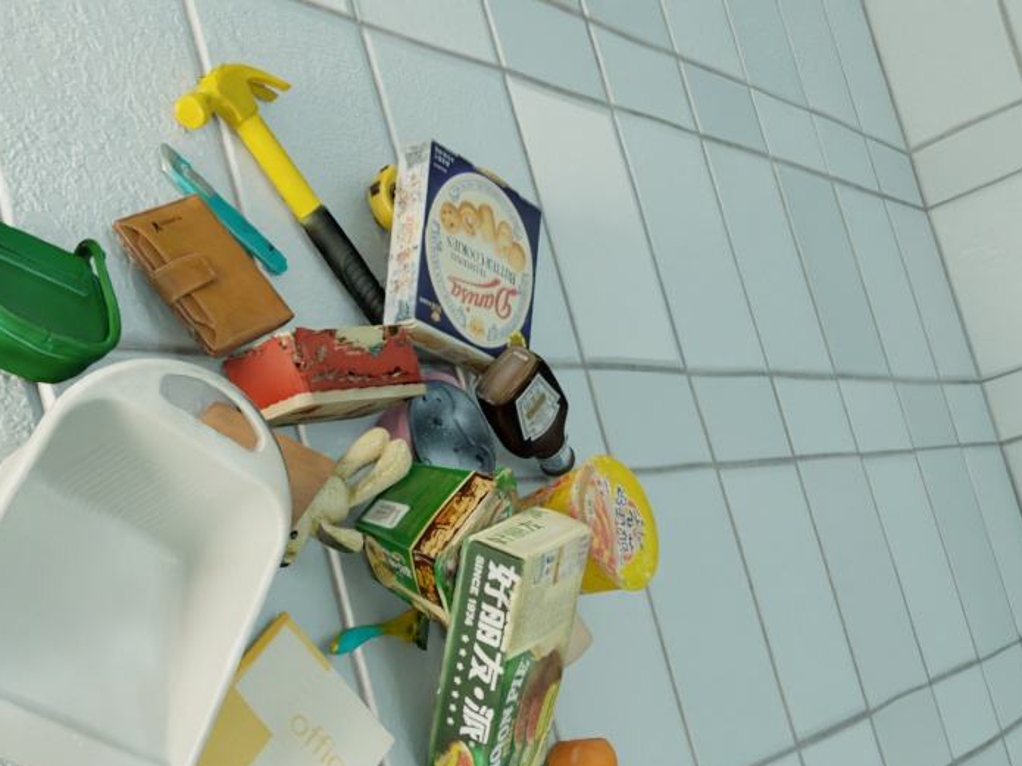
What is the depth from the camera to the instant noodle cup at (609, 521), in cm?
134.2
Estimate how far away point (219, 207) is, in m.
1.15
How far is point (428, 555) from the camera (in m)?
1.09
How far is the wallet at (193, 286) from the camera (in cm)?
108.2
